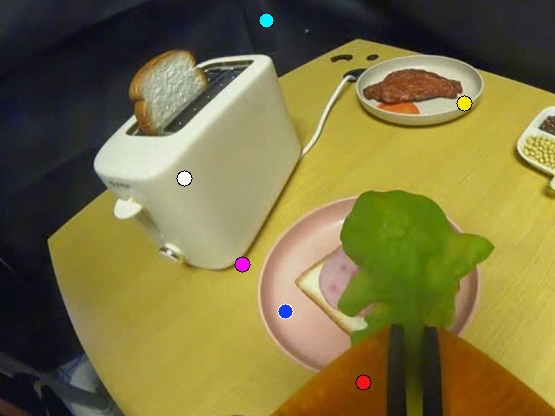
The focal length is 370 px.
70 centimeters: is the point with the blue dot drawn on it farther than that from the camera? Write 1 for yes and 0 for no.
0
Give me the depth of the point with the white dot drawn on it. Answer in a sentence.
It's 31.5 centimeters away.
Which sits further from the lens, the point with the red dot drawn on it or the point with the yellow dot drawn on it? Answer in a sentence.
It would be the point with the yellow dot drawn on it.
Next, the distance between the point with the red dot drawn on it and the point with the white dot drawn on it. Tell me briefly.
About 25.4 centimeters.
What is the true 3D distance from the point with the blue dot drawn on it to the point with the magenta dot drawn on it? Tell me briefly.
About 9.8 centimeters, straight-line.
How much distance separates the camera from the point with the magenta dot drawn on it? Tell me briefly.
Around 40.7 centimeters.
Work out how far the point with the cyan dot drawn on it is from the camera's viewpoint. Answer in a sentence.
That's 94.1 centimeters.
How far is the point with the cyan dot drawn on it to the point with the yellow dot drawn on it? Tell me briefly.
Just about 74.0 centimeters.
